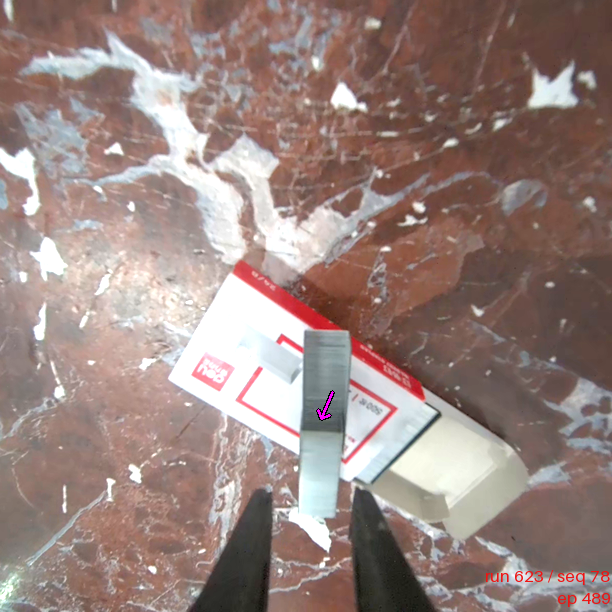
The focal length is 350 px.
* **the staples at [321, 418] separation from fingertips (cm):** 2.2
